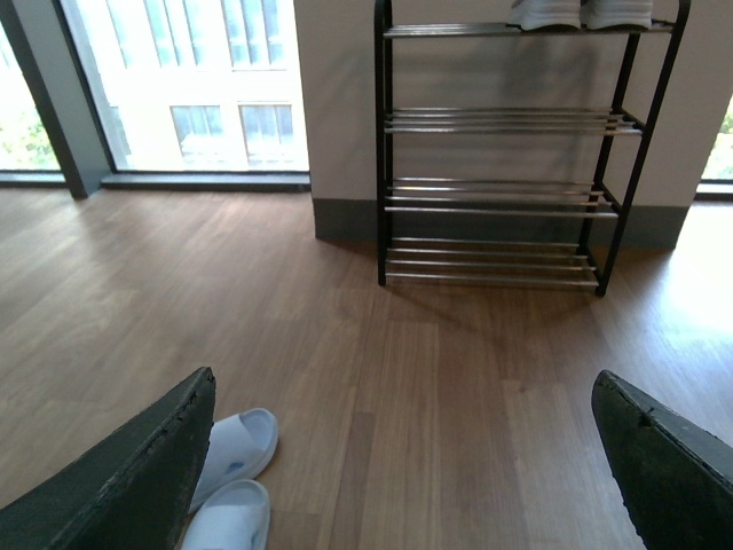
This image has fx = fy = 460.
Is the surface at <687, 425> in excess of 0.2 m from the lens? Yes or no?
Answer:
No
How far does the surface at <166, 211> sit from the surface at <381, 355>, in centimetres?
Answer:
The straight-line distance between the surface at <381, 355> and the surface at <166, 211> is 93.4 cm.
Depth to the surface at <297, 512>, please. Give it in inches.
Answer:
The surface at <297, 512> has a depth from the camera of 23.9 in.
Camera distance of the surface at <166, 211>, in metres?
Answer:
The surface at <166, 211> appears at a camera distance of 1.419 m.
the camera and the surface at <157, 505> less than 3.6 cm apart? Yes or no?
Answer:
No
